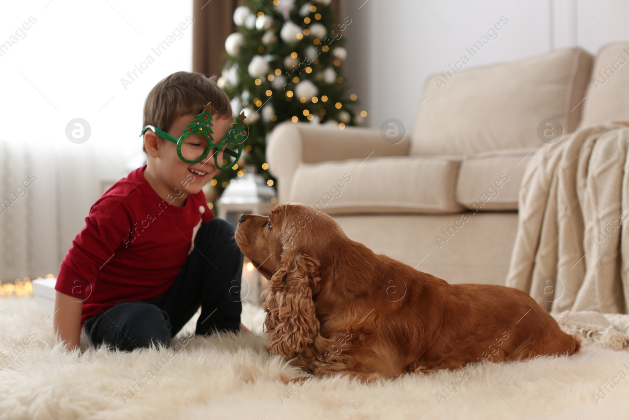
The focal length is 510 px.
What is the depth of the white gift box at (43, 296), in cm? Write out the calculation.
Endpoints: (49, 278), (49, 314)
Real size ≈ 14.8 cm
Size in the image = 314 - 278 = 36 px
Depth = focal length * real size / size in the image = 510 * 14.8 / 36 = 209.7 cm
